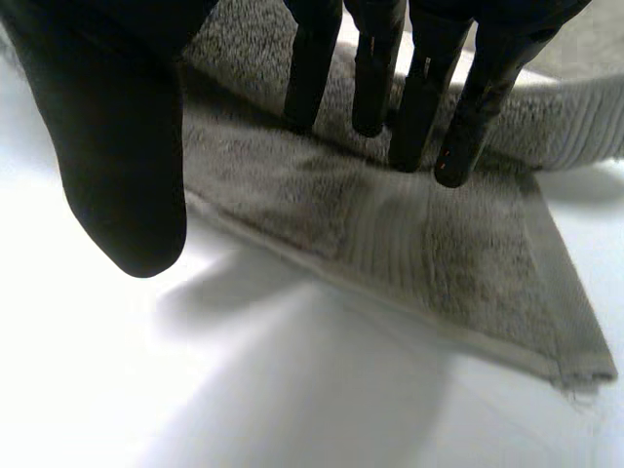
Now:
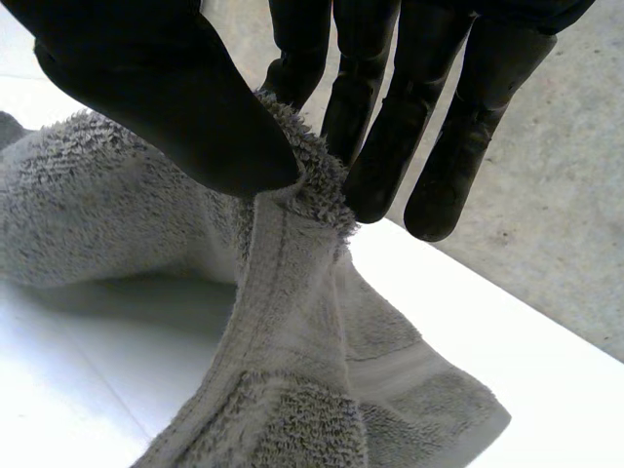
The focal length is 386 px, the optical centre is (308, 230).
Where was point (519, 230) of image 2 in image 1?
out of view
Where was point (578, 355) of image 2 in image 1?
out of view
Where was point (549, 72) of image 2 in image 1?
out of view
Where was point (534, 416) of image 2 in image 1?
out of view
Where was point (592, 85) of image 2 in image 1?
out of view
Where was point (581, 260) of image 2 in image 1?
out of view
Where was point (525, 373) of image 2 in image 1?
out of view
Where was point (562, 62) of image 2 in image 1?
out of view
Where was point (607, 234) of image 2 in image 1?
out of view
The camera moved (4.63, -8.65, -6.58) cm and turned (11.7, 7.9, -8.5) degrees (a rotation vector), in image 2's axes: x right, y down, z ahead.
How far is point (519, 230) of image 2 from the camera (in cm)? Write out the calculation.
In image 1: out of view, so can't triangulate
Estimated depth ≈ 58.3 cm
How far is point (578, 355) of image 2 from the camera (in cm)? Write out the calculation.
In image 1: out of view, so can't triangulate
Estimated depth ≈ 51.4 cm
